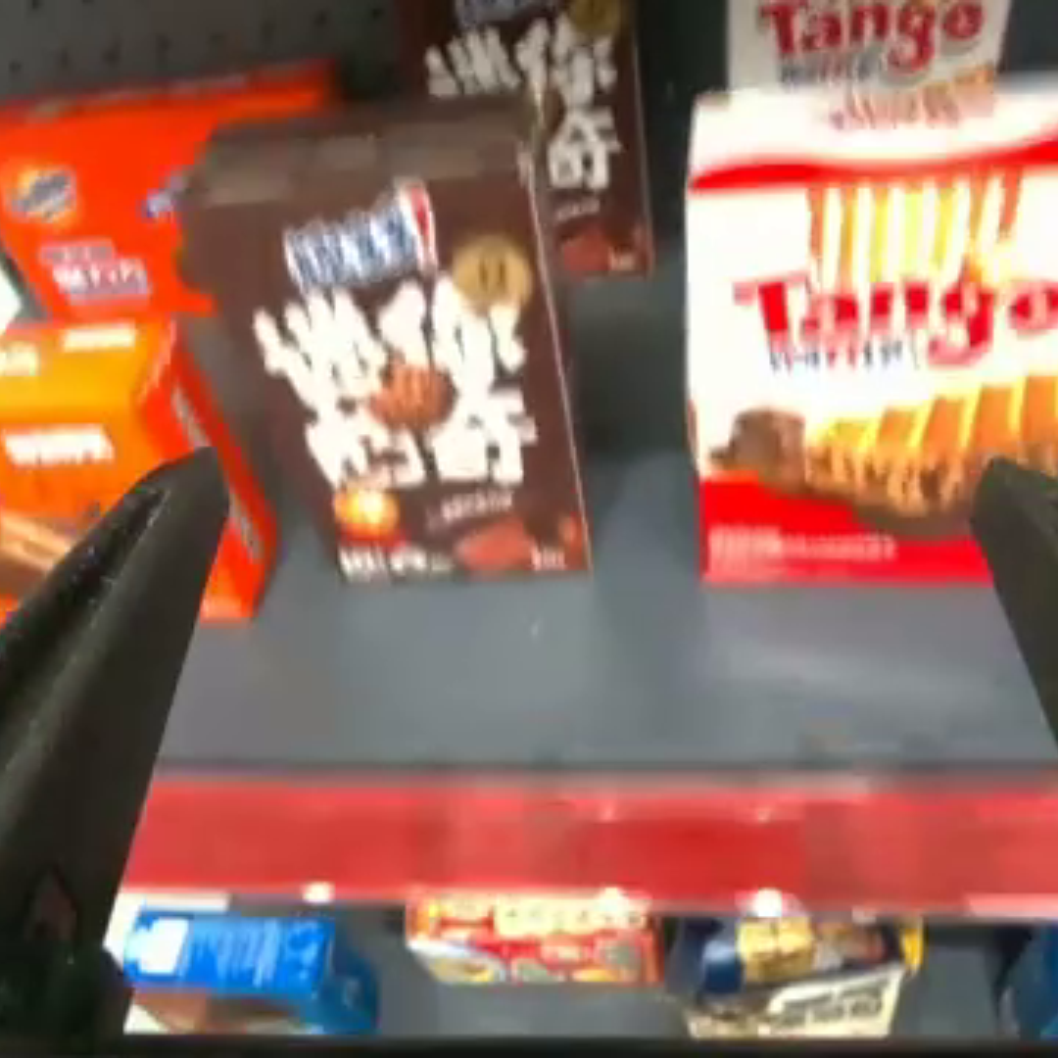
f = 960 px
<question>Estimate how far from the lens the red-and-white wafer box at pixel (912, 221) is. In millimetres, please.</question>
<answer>213 millimetres or so.</answer>
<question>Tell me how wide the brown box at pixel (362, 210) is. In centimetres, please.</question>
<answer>Approximately 8.2 centimetres.</answer>
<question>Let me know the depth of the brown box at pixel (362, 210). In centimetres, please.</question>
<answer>I'd estimate 23.5 centimetres.</answer>
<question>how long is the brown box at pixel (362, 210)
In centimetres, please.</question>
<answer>That's around 14.2 centimetres.</answer>
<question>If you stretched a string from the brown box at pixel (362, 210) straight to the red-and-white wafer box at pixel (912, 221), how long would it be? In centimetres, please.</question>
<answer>Roughly 12.9 centimetres.</answer>
